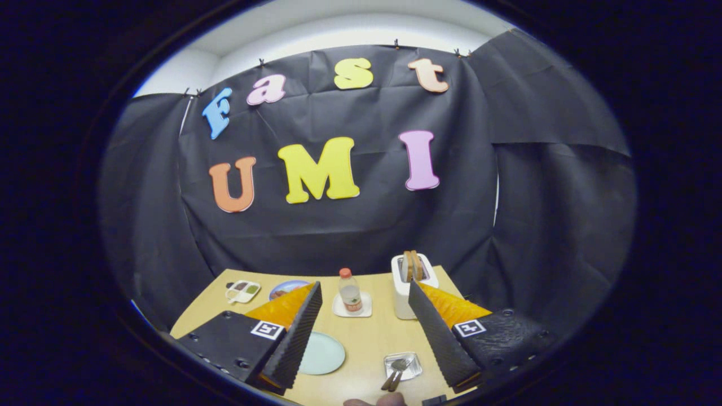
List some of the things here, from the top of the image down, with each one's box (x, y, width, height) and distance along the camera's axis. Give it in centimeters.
- pink letter I: [399, 131, 40, 60], 80.2 cm
- yellow letter M: [278, 137, 82, 67], 77.5 cm
- orange letter U: [209, 157, 47, 56], 71.3 cm
- bread slice: [411, 250, 13, 31], 49.1 cm
- bread slice: [402, 251, 11, 32], 51.5 cm
- white toaster: [391, 253, 48, 66], 44.3 cm
- bottle with red cap: [339, 268, 24, 45], 46.4 cm

